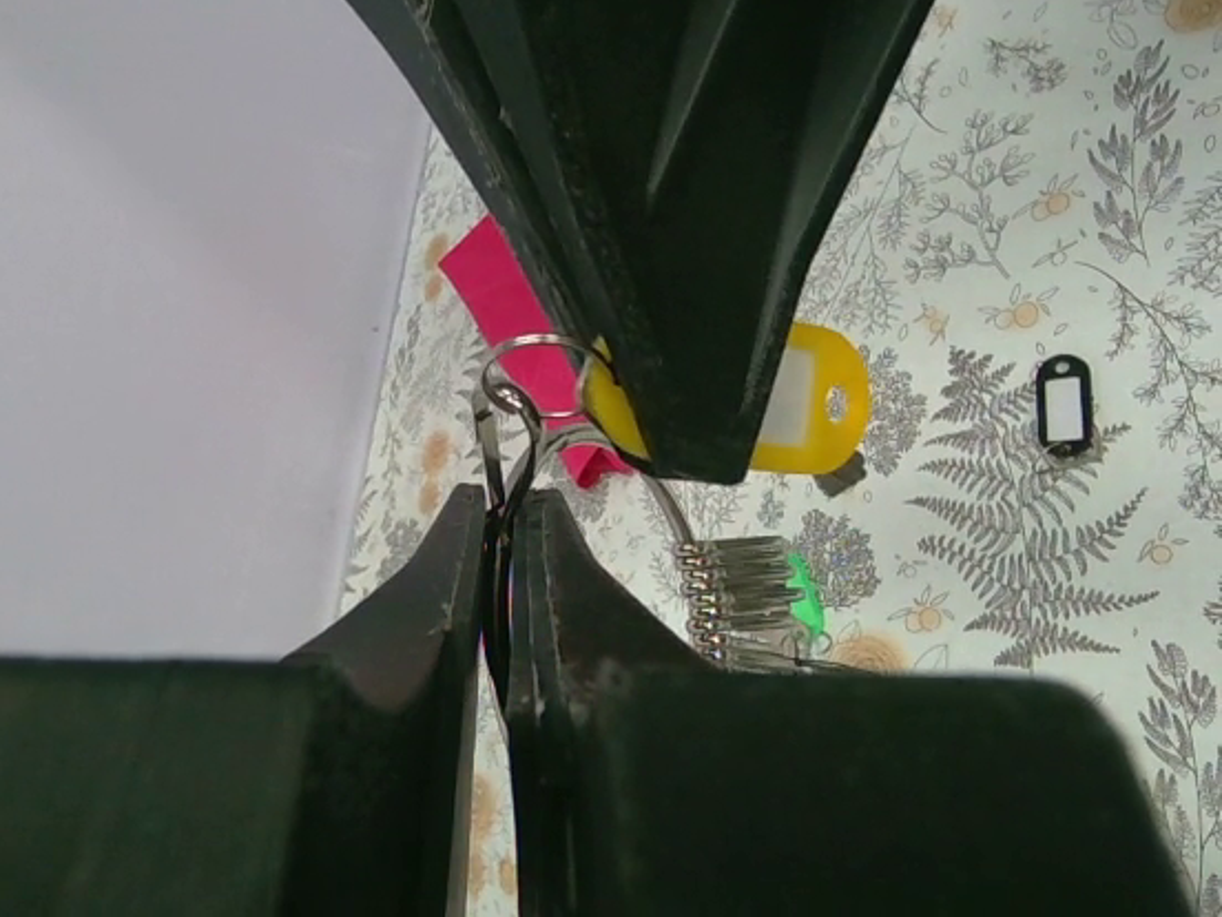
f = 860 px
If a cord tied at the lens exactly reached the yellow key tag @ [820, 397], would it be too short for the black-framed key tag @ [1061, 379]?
yes

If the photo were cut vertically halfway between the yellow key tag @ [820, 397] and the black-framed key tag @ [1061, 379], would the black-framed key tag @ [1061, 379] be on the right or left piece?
right

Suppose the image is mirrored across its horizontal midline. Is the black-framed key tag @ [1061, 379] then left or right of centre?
right

